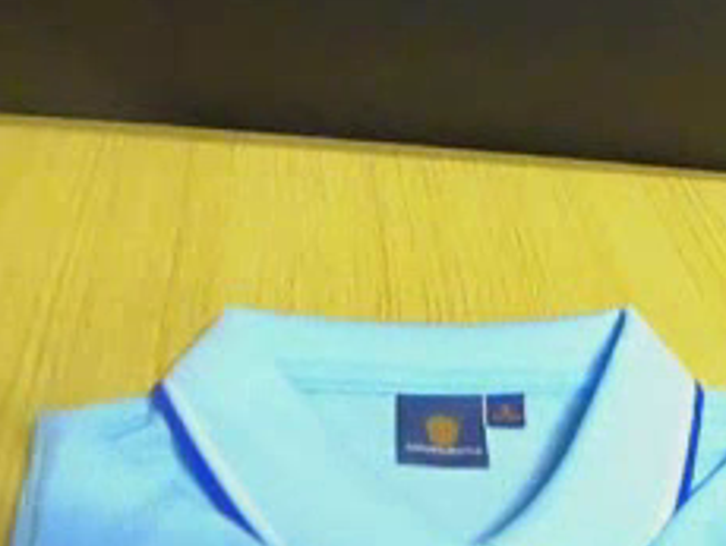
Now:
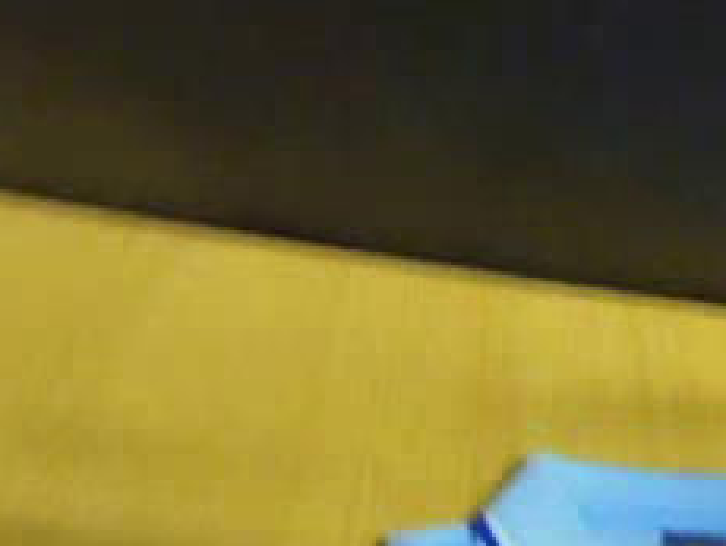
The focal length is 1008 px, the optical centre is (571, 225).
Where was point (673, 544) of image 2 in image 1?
[411, 409]
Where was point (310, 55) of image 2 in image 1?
out of view
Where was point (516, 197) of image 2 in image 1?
[197, 15]
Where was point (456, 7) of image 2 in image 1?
out of view
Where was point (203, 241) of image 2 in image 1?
out of view
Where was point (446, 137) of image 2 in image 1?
out of view
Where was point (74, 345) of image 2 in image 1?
out of view
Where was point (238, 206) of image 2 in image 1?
out of view
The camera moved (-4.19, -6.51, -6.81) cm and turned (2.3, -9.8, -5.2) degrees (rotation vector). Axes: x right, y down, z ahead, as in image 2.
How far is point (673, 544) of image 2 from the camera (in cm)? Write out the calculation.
Match in image 1: (411, 409)
Lens distortion: too large to triangulate
Depth: about 37.0 cm
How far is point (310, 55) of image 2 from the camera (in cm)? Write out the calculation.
Match in image 1: out of view, so can't triangulate
Depth: about 34.8 cm
